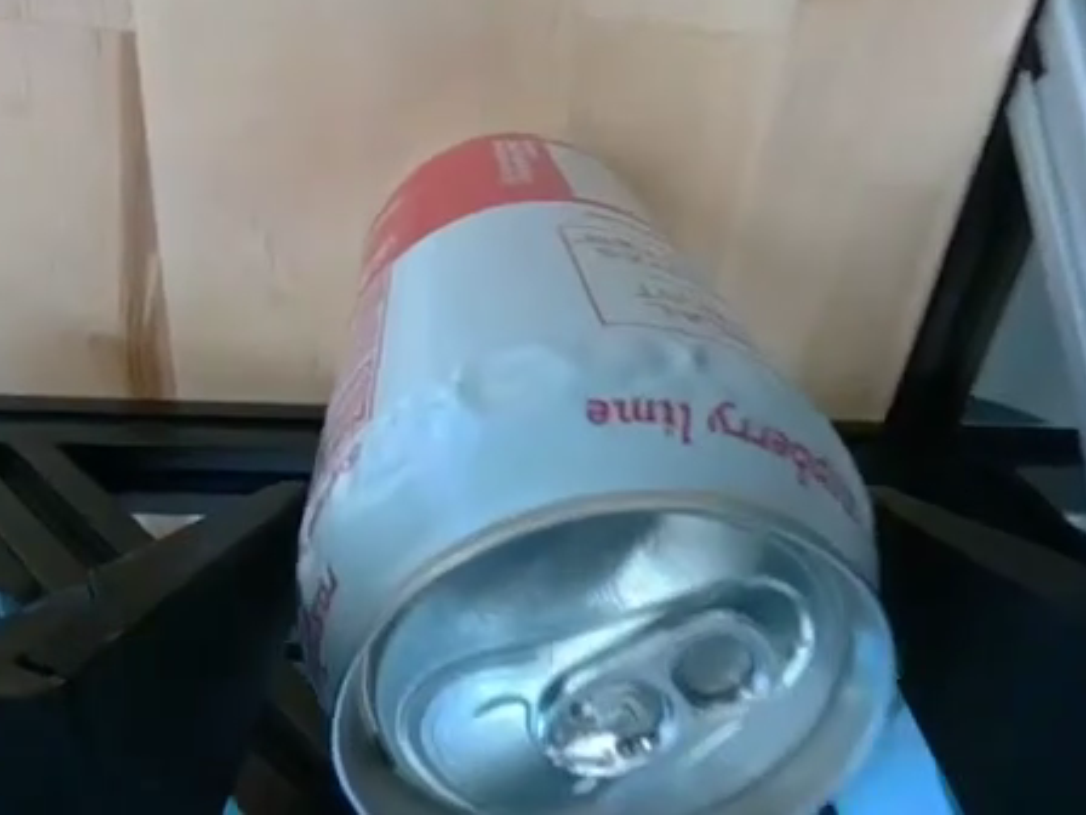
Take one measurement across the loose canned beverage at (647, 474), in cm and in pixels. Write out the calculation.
Actual span ~ 5.9 cm
Endpoints: (313, 474), (859, 474)
Apparent span = 859 - 313 = 546 px
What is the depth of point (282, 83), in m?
0.156
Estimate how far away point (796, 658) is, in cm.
8.3
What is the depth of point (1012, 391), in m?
0.205
